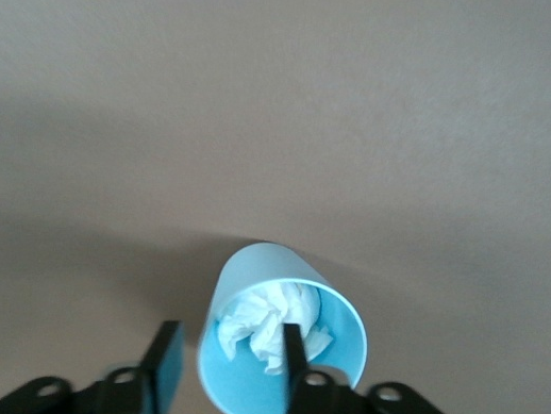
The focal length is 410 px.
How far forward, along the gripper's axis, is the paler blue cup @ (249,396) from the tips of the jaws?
2.3 cm.
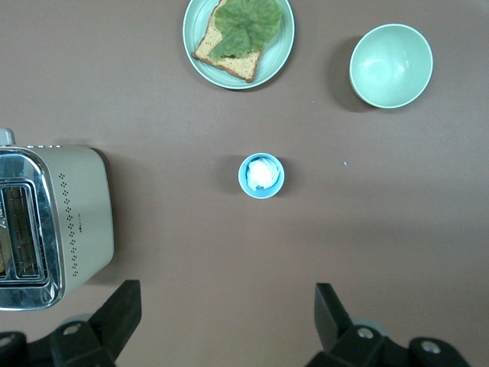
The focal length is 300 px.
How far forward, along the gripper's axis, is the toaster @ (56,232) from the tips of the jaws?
26.9 cm.
